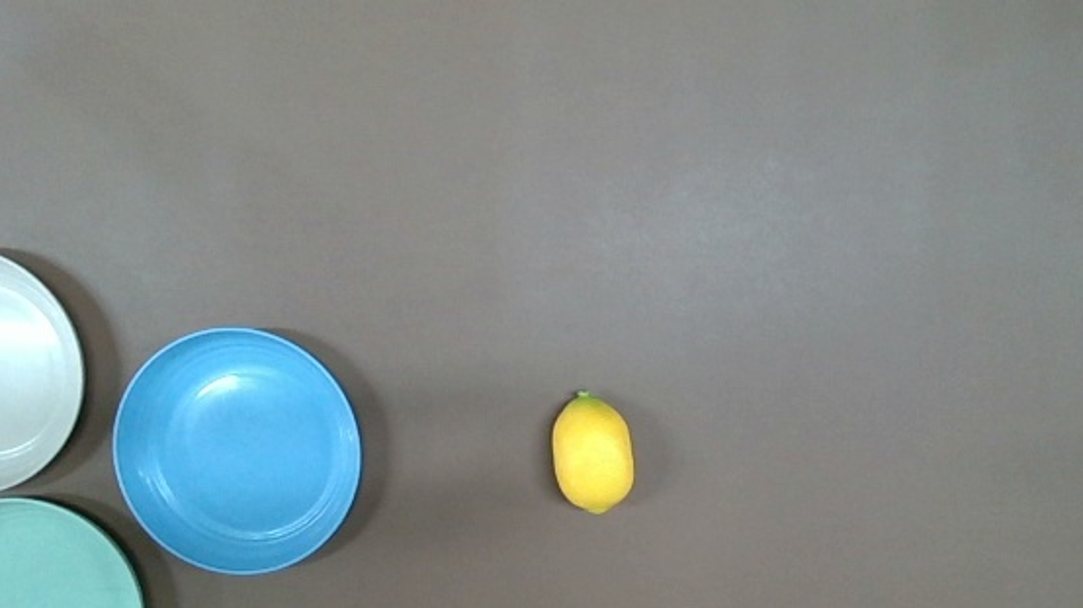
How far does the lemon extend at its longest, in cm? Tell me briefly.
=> Physically, the lemon is about 9.2 centimetres in length.
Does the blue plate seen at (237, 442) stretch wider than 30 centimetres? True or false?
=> False
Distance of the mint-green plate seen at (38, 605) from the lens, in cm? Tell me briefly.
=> The mint-green plate seen at (38, 605) sits 62.4 centimetres from the camera.
